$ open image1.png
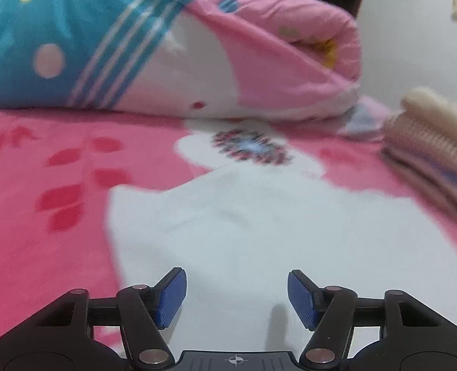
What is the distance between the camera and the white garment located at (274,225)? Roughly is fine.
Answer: about 0.24 m
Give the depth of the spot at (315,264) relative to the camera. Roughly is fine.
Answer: about 0.21 m
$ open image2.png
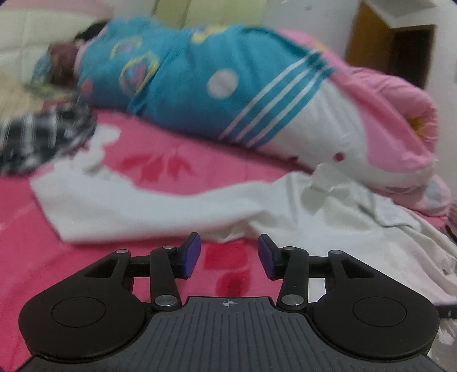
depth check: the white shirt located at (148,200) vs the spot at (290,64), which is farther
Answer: the spot at (290,64)
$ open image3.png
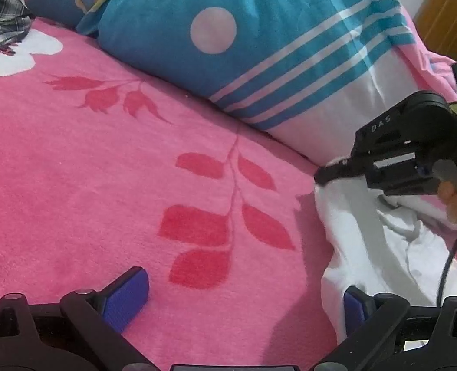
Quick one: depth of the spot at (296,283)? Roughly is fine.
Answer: about 0.20 m
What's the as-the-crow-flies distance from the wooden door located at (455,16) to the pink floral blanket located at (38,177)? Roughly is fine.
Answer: about 2.66 m
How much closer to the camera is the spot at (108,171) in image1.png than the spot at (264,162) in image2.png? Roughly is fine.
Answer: 0.10 m
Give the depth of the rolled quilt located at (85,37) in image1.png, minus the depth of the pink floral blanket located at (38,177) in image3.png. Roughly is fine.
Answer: 0.17 m
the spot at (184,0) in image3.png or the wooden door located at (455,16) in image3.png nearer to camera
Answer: the spot at (184,0) in image3.png
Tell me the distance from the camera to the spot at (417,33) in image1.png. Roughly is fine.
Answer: about 1.25 m
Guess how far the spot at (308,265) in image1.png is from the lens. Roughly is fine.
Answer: about 0.21 m
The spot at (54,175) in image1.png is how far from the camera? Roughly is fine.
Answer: about 0.27 m
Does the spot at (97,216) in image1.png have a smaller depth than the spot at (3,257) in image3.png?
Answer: no
